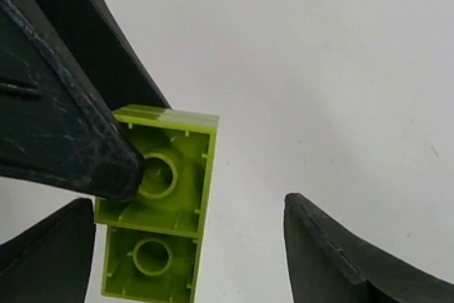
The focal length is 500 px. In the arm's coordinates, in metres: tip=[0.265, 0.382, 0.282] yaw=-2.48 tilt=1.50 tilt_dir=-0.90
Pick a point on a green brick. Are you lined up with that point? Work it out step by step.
Green brick: at (155, 233)
Spot straight below the gripper: (189, 206)
Error right in the image ≈ -0.012 m
Error up in the image ≈ -0.004 m
Image right, in the arm's axes = (cos(yaw), sin(yaw)) = (cos(-2.48), sin(-2.48)) = (-0.789, -0.614)
Image up, in the arm's axes = (-sin(yaw), cos(yaw)) = (0.614, -0.789)
Move = error right × image right + error up × image up = -0.012 × (-0.789, -0.614) + (-0.004) × (0.614, -0.789) = (0.007, 0.011) m
Target = tip + move = (0.265, 0.382) + (0.007, 0.011) = (0.272, 0.393) m
Distance to move = √(0.007² + 0.011²) = 0.013 m
Lined up (within 0.02 m)? 0.013 < 0.02, so yes
